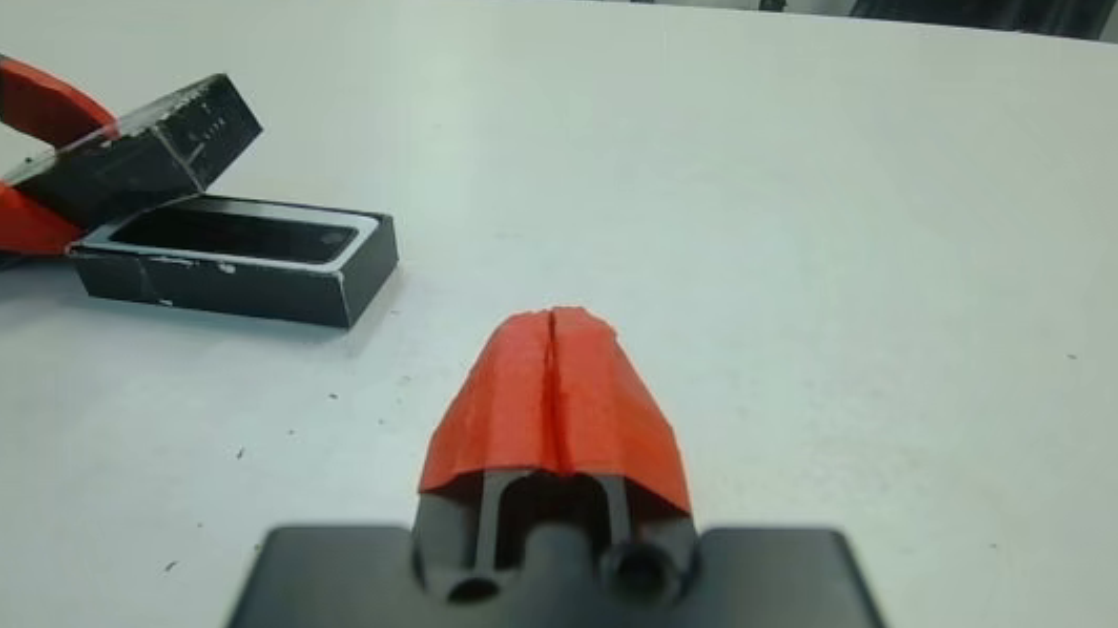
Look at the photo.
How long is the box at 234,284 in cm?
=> 10.7
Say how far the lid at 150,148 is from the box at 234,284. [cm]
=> 5.8
